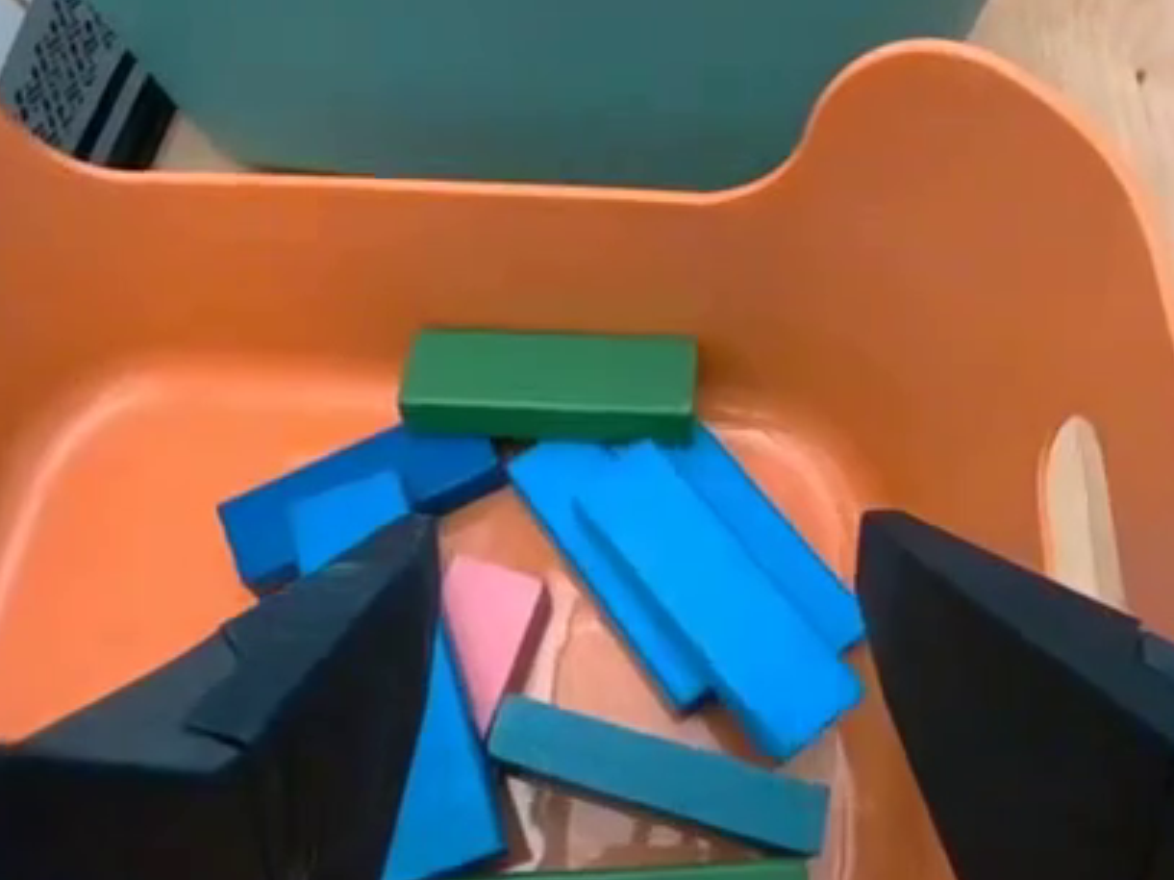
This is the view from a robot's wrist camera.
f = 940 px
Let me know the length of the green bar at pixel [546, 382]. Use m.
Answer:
0.076
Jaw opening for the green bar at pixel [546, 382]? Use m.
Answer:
0.028
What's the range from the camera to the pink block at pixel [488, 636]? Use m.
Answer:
0.224
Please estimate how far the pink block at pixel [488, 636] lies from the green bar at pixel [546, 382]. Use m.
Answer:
0.066
